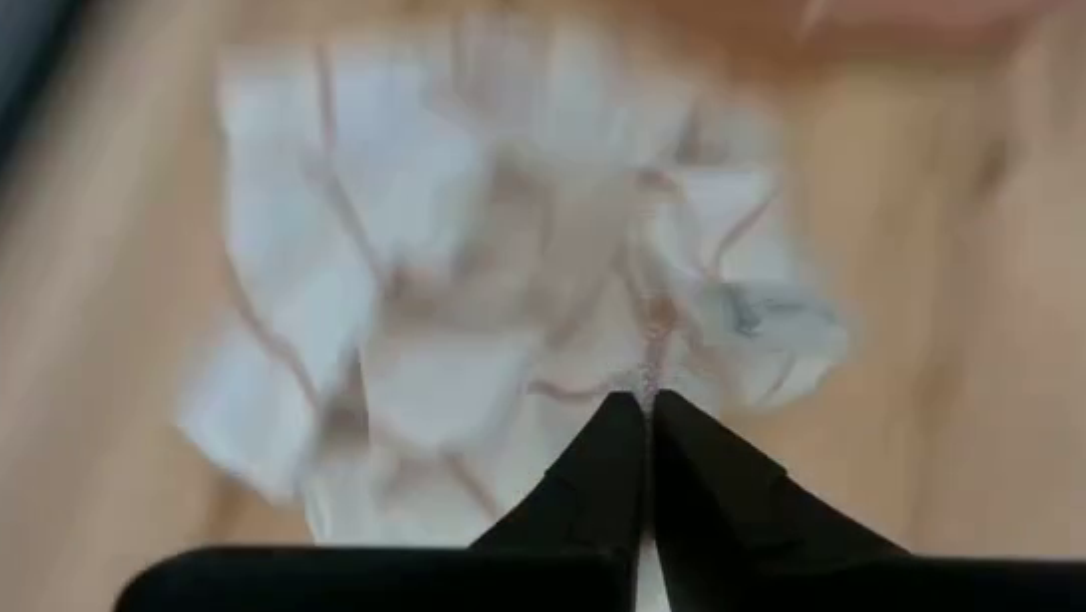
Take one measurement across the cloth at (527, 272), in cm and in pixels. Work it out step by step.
True size ≈ 27.9 cm
Opposite edges: (225, 315), (786, 236)
Size in pixels = √((786 − 225)² + (315 − 236)²) = 567 px
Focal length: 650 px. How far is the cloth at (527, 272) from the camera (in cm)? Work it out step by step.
Distance from the camera = focal length × true size / size in pixels = 650 × 27.9 / 567 = 32.0 cm
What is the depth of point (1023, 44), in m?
0.36
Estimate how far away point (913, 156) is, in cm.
33.9
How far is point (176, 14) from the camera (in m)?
0.37
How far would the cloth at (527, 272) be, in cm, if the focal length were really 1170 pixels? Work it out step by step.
Distance from the camera = focal length × true size / size in pixels = 1170 × 27.9 / 567 = 57.6 cm
